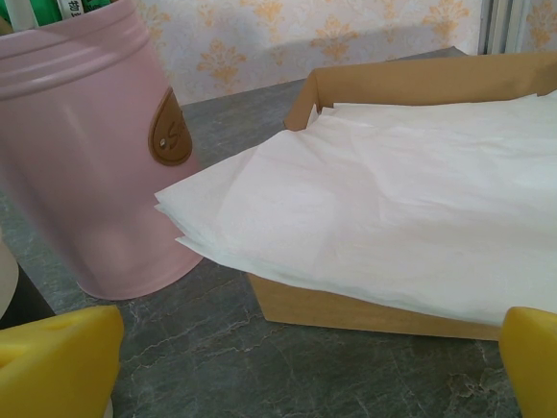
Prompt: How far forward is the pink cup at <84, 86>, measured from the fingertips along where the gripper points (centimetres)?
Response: 9.9 centimetres

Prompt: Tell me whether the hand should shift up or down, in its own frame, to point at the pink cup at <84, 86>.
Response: up

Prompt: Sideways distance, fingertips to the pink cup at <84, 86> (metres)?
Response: 0.101 metres to the left

